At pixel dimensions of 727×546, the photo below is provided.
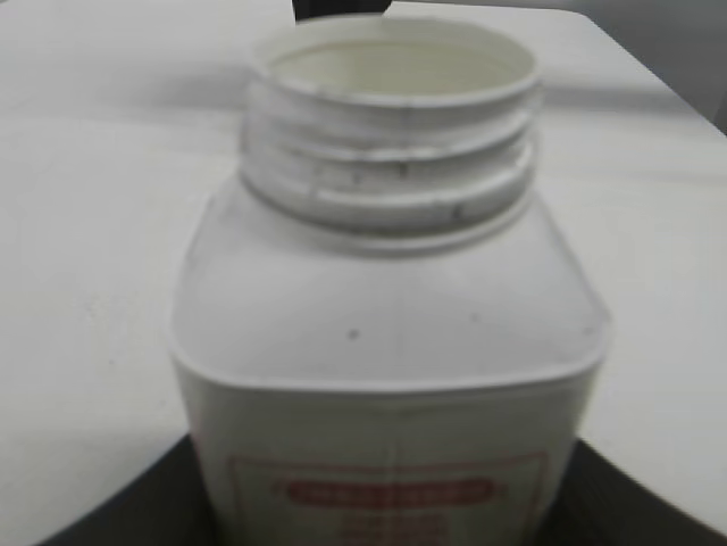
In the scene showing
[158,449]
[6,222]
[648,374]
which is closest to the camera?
[158,449]

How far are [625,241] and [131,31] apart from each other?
0.408m

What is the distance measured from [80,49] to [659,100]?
1.366 ft

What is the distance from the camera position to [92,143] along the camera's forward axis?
30.3cm

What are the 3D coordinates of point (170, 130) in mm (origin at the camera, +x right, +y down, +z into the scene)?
(-110, -71, 322)

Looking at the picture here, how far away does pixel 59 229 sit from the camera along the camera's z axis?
237 mm

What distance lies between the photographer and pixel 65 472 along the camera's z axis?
0.146 metres

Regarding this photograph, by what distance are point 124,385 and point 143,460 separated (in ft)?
0.097

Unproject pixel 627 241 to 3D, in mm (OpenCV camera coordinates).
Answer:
(117, -6, 250)

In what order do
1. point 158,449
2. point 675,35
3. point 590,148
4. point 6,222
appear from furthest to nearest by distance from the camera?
point 675,35 > point 590,148 > point 6,222 > point 158,449

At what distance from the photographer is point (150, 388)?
17.0cm

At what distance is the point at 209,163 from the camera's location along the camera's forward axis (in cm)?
29.2

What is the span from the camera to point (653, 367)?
0.623 feet

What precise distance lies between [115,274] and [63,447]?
3.06 inches

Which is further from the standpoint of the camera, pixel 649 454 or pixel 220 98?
pixel 220 98

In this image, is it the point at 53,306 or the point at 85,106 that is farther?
the point at 85,106

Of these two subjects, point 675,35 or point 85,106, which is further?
point 675,35

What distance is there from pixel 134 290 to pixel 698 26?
2.171ft

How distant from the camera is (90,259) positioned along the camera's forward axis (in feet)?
0.725

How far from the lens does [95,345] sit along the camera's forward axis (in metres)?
0.184

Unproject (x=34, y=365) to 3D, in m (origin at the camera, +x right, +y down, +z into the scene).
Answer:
(-0.102, 0.035, 0.175)

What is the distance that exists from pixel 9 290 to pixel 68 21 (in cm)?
35.8

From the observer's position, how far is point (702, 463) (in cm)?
16.0
